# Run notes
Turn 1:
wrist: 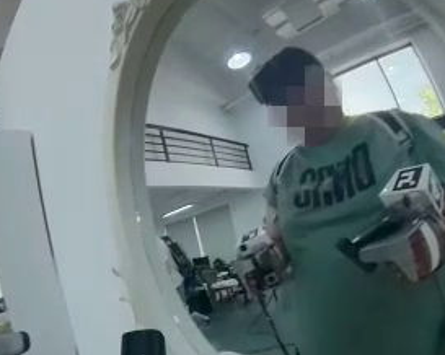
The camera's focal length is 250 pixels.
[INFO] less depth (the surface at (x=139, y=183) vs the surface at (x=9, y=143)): surface at (x=139, y=183)
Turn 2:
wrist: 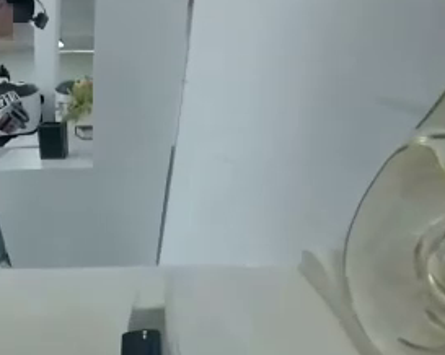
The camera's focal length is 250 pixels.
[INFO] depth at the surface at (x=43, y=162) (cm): 66.5
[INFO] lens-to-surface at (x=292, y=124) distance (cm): 29.2
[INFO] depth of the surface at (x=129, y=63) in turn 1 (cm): 35.3
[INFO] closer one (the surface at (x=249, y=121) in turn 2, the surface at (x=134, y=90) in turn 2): surface at (x=249, y=121) in turn 2
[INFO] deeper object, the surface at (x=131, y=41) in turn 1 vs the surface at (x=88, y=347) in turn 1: surface at (x=88, y=347) in turn 1
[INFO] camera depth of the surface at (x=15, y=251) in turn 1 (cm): 69.7
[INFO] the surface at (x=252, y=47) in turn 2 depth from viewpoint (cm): 37.9
